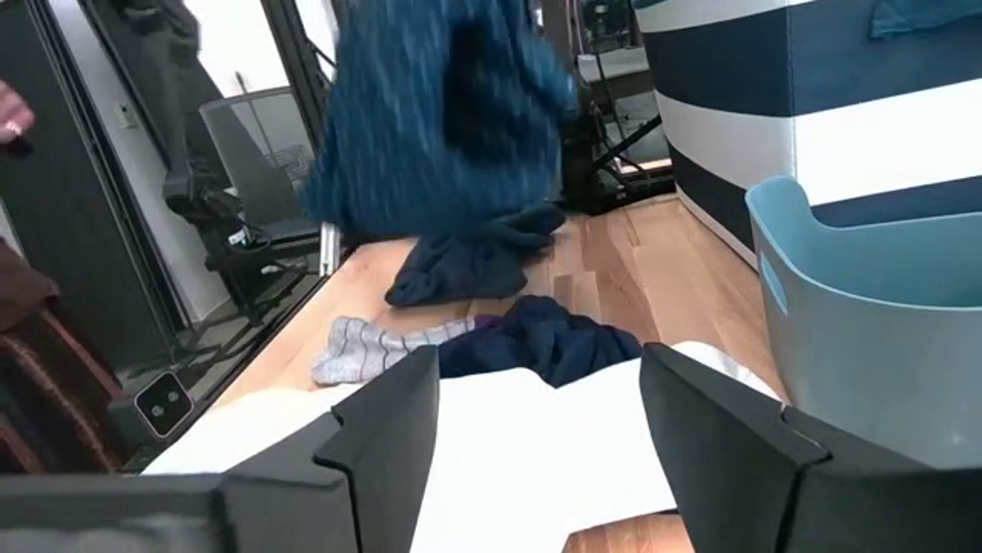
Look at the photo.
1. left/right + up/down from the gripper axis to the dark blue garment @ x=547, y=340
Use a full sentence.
It's 0.9 inches right and 3.9 inches down in the gripper's frame.
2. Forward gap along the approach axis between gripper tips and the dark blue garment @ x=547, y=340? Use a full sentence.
The approach-axis offset between the TCP and the dark blue garment @ x=547, y=340 is 7.8 inches.
